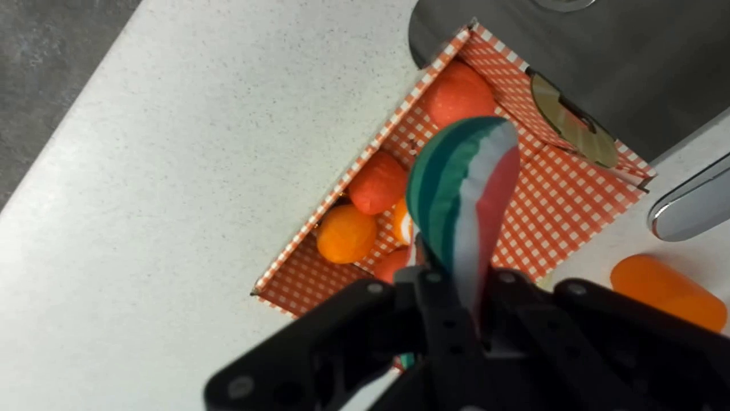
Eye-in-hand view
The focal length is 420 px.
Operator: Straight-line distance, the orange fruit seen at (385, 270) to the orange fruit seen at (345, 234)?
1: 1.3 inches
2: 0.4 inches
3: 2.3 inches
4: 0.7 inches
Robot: 3: 2.3 inches
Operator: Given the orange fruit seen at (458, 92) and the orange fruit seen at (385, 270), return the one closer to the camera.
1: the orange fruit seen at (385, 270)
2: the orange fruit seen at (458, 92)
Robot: 2: the orange fruit seen at (458, 92)
